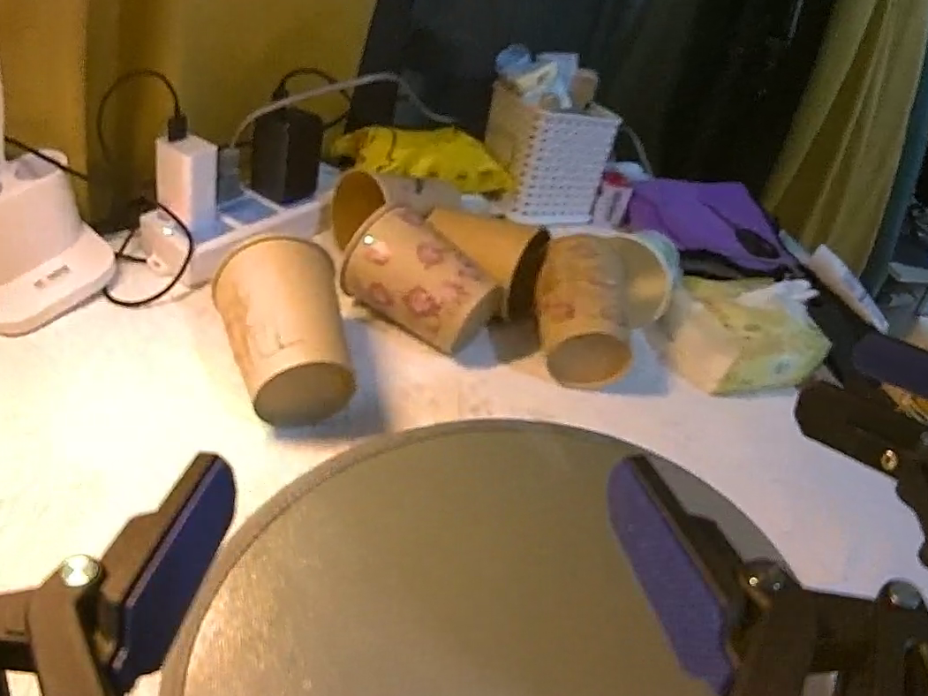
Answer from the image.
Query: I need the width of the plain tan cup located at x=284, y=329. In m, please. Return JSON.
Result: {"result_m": 0.058}
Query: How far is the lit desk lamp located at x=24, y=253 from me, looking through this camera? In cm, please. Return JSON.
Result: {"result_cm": 28.8}
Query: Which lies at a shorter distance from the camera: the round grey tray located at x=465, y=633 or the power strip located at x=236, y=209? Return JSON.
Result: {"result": "round grey tray"}
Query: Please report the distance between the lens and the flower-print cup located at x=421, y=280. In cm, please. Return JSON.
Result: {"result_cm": 31.4}
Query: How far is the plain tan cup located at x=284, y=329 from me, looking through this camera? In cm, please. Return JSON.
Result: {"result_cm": 24.8}
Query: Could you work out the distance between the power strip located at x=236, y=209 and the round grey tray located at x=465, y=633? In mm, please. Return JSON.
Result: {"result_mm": 321}
